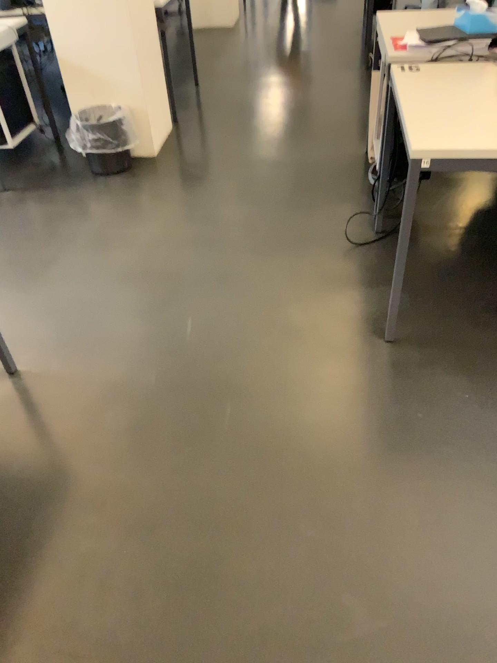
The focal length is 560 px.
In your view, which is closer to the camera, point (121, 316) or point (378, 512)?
point (378, 512)

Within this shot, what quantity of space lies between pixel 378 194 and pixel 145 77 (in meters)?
1.55

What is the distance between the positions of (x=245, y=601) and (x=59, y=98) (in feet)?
11.1

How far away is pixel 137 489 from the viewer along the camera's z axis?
1618mm

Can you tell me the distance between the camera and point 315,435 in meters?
1.73

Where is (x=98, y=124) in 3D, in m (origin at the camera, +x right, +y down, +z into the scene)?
(-0.85, -1.15, 3.18)

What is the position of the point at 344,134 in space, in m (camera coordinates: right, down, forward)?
(0.62, -1.21, 3.53)

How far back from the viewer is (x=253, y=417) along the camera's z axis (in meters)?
1.81

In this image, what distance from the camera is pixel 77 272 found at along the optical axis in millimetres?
2512

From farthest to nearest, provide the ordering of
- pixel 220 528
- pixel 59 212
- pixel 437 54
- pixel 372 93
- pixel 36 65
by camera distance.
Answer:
pixel 36 65
pixel 59 212
pixel 372 93
pixel 437 54
pixel 220 528

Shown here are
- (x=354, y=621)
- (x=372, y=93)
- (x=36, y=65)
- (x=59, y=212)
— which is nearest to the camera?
(x=354, y=621)

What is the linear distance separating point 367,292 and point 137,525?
1280 mm

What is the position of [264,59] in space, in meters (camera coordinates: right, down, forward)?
(0.15, -2.31, 4.85)

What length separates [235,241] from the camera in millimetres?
2635

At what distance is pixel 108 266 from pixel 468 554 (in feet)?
6.06

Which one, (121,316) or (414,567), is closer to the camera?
(414,567)

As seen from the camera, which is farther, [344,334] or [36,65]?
[36,65]

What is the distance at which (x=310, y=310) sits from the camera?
2.20 m

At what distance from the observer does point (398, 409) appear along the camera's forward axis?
1.79 meters

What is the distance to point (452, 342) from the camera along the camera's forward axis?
2008 millimetres

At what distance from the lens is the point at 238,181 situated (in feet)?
10.2

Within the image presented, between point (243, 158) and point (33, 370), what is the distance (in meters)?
1.91

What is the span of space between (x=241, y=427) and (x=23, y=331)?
3.35ft
